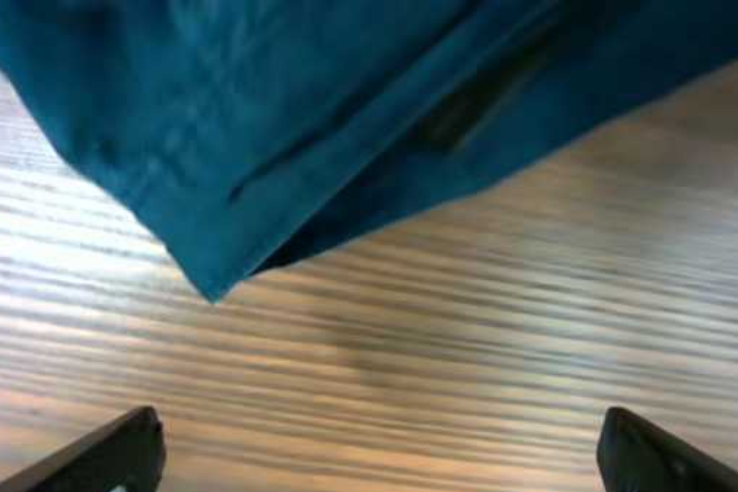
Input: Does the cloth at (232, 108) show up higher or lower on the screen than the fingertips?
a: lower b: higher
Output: b
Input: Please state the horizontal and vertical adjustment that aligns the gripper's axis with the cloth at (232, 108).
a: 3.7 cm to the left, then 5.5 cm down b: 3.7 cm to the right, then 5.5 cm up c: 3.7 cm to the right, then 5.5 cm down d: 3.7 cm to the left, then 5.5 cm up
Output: d
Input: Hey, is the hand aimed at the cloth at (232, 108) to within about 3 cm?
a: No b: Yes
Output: a
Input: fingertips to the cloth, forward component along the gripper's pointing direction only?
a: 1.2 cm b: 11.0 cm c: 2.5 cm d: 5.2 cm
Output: d
